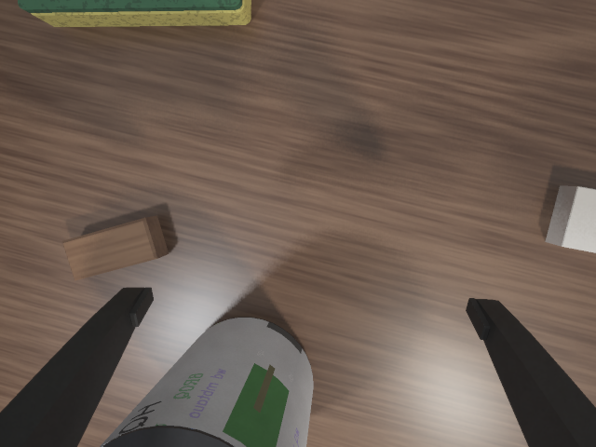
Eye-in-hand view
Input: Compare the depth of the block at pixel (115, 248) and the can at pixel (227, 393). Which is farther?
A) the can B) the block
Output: B
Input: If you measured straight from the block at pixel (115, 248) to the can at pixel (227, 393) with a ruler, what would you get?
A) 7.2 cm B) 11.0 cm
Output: B
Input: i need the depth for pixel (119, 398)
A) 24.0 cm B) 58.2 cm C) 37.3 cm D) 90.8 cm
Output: A
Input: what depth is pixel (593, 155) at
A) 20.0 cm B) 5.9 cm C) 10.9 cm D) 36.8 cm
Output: A
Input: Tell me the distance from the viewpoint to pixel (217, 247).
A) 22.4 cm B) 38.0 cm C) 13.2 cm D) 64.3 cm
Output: A
